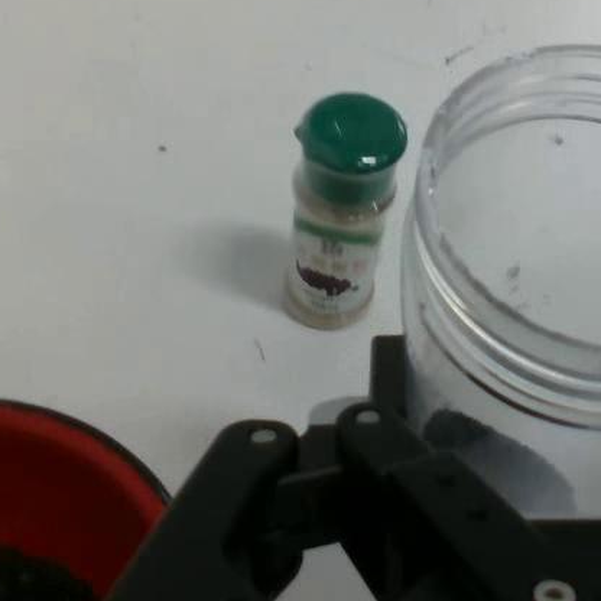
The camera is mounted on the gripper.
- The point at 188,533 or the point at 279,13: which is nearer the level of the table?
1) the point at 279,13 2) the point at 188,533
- 1
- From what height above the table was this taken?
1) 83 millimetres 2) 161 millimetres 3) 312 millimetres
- 3
